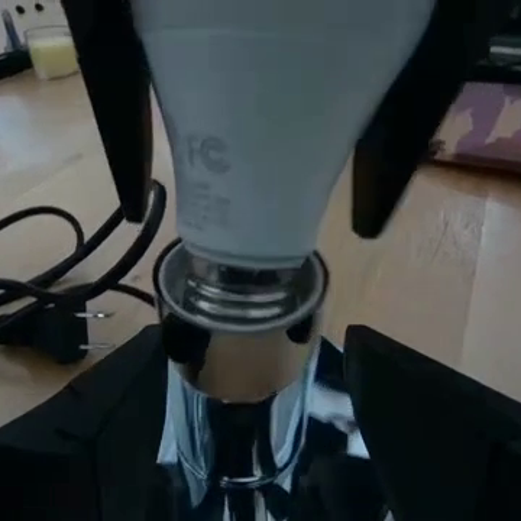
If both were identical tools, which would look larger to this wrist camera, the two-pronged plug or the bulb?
the bulb
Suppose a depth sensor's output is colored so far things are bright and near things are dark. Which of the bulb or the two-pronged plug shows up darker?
the bulb
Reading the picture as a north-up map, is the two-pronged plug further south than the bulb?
yes
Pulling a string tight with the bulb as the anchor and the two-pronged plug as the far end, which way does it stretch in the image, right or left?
left
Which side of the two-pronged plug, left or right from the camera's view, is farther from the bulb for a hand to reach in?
left
